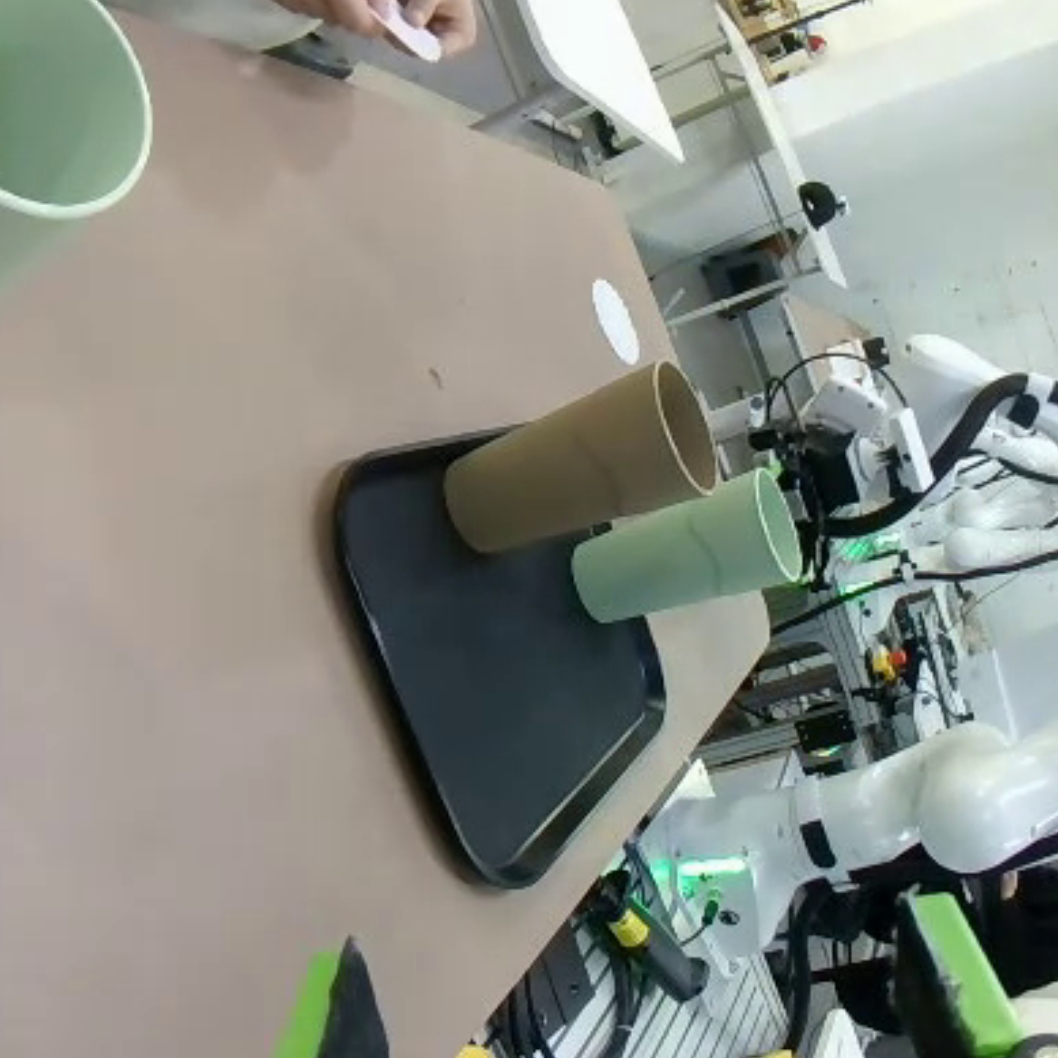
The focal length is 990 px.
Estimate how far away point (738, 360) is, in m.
3.95
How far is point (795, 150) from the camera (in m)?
4.10
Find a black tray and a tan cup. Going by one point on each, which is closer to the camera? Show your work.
Black tray: pixel (531, 703), depth ≈ 64.2 cm
Tan cup: pixel (621, 452), depth ≈ 55.2 cm
Comparison: 55.2 < 64.2
Closer to the camera: tan cup
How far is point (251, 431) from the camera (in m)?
0.47
